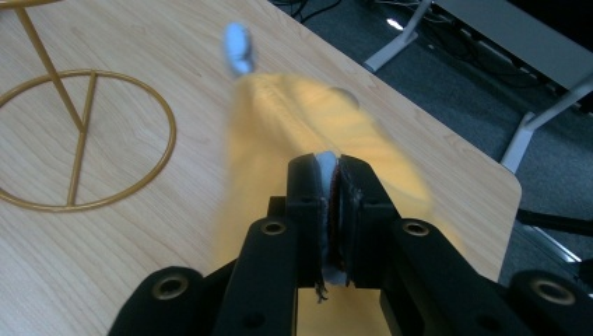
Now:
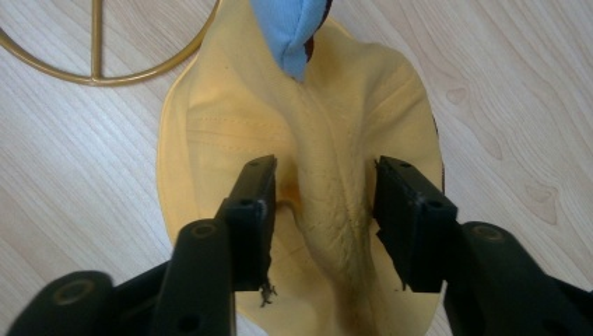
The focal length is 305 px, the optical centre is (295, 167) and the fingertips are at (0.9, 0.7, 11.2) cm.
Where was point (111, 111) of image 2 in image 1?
[78, 229]
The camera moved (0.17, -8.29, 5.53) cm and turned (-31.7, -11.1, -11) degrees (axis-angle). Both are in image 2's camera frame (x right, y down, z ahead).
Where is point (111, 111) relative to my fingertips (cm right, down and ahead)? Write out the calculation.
In image 1: (78, 229)
Lens distortion: small
Without the rotation = (78, 229) rotated by (31.7, 11.1, 11) degrees = (154, 21)
Parallax in y = 21 − 111 = -90 px
Pixels from centre = 21 − 167 = -146 px
Depth = (focal length × move down − pixels from centre × move ahead) ÷ parallax = (305 × (-8.29) − (-146) × 5.53) ÷ (-90) = (-2528.45 − (-807.38)) ÷ (-90) = -1721.07 ÷ (-90) = 19.1 cm
Right of the camera ≈ -11.7 cm
Down from the camera ≈ -3.6 cm
From the fingertips = (right, down, depth) − fingertips = (-11.7, -3.6, 19.1) − (0.9, 0.7, 11.2) = (-12.6, -4.3, 7.9) cm
Would closing now pinch that exact spot? no
